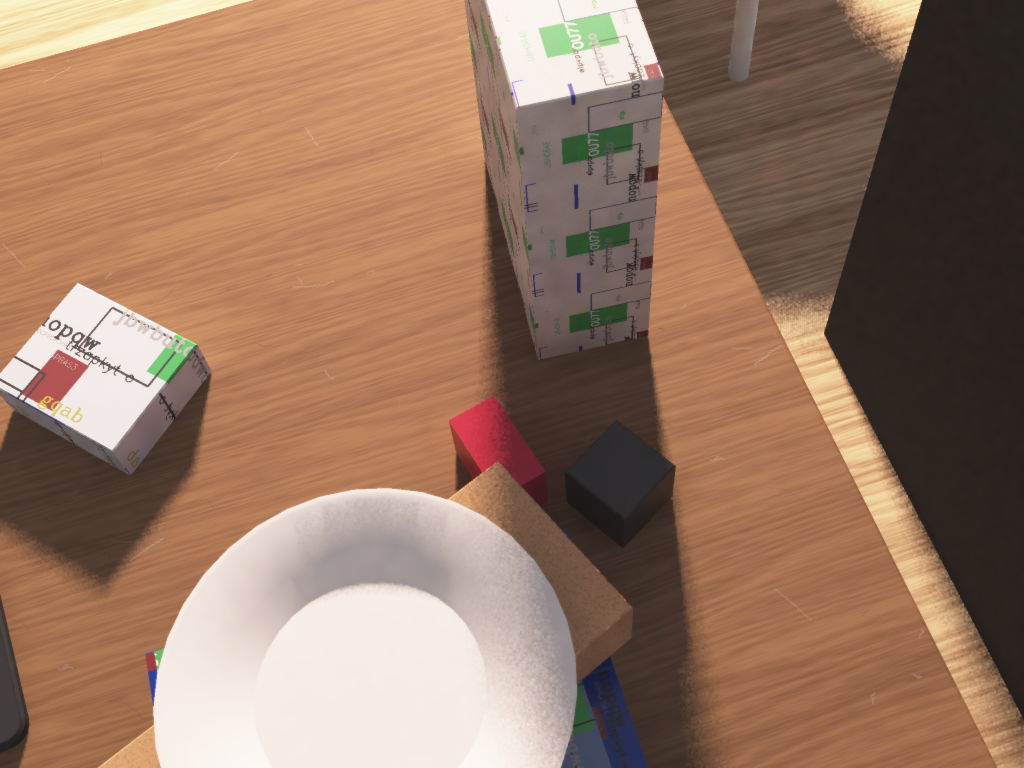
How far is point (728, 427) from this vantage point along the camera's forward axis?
676 mm

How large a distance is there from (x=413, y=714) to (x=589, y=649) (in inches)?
3.11

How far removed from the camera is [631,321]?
688 millimetres

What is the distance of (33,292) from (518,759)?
0.42 metres

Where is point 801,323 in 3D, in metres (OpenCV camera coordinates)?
(0.355, -0.074, 1.570)

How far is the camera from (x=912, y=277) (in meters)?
1.27

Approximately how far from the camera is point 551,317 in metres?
0.67

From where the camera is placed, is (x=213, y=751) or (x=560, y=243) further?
(x=560, y=243)

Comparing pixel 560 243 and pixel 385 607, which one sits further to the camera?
pixel 560 243

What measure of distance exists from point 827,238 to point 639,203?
1091 mm

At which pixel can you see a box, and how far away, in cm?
(572, 160), 55.8 cm

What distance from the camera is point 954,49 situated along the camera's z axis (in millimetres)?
1054

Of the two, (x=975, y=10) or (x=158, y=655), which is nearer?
(x=158, y=655)

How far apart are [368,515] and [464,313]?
7.75 inches

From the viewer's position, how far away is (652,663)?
2.027ft

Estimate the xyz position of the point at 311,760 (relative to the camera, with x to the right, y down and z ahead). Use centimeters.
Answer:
(-8.1, 15.1, 51.5)

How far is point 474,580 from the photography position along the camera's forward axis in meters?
0.54

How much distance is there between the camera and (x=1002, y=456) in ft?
3.91
